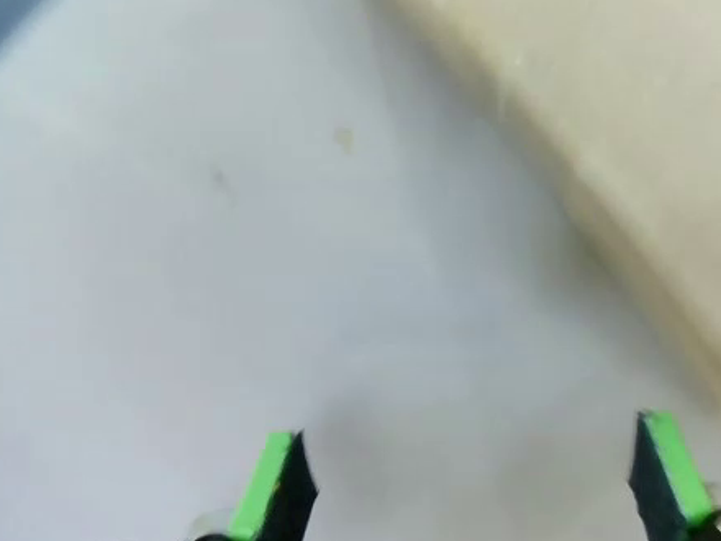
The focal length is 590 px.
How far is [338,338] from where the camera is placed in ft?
0.78

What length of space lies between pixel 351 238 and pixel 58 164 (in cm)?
16.9

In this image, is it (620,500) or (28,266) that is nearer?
(620,500)

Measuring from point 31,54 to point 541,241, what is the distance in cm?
29.6

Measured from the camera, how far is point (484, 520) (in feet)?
0.72

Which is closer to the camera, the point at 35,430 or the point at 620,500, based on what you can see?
the point at 620,500

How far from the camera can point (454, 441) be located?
0.22 metres

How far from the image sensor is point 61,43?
28.8 centimetres

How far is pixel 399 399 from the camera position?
23.1 cm

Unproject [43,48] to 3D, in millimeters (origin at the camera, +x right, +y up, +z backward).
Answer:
(-185, 125, -292)

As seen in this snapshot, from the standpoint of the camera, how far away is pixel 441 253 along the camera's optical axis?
0.744ft

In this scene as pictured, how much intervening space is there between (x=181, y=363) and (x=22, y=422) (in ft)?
0.40

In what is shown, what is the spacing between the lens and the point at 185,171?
26.0cm

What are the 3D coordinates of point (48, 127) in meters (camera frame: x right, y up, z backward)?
(-0.171, 0.077, -0.287)

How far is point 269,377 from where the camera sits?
0.808 feet

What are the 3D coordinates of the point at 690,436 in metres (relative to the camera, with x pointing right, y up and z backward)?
(0.127, -0.065, -0.198)

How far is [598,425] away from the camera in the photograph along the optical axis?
0.21 m

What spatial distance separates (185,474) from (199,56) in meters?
0.19

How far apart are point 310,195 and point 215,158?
0.05 m

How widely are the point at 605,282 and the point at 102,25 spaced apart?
0.910 feet
